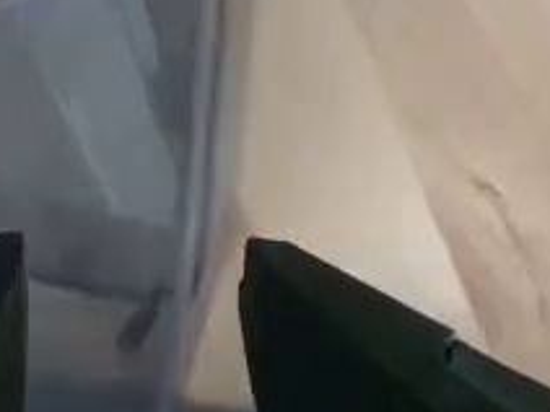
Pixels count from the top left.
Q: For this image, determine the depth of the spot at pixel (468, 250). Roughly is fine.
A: approximately 21 cm
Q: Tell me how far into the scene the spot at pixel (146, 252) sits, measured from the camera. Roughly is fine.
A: approximately 22 cm
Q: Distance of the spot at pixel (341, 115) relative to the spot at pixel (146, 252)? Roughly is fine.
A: approximately 6 cm
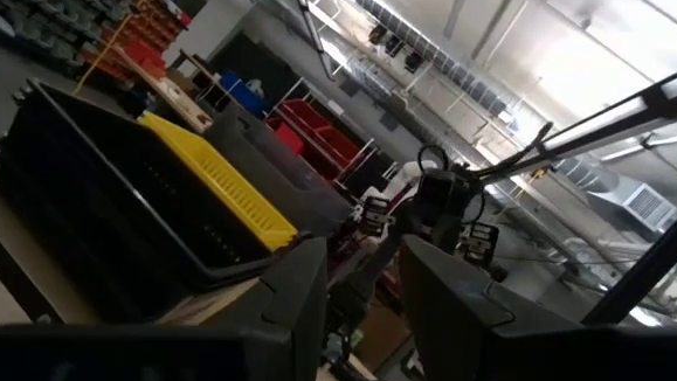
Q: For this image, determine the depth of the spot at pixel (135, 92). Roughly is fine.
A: approximately 430 cm
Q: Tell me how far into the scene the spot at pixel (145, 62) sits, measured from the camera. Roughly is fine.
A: approximately 256 cm
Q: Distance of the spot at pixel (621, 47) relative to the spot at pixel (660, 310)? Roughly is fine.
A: approximately 381 cm
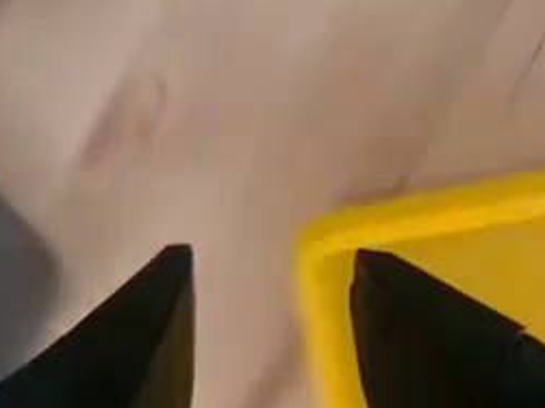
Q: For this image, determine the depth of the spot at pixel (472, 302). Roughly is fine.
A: approximately 9 cm
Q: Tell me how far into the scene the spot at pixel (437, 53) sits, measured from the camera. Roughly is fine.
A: approximately 21 cm
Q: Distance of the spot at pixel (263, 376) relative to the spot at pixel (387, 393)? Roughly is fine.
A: approximately 15 cm
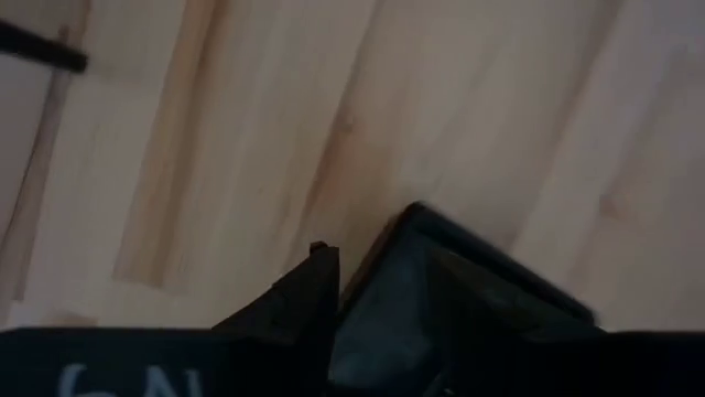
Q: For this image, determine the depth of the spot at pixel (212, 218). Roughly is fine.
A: approximately 19 cm
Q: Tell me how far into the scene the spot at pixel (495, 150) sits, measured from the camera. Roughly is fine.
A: approximately 20 cm
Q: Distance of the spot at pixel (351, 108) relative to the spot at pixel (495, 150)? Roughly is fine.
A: approximately 8 cm
